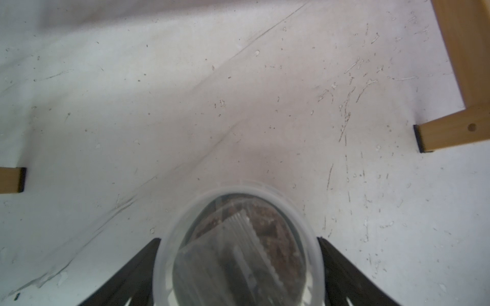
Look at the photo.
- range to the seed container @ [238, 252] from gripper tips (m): 0.024
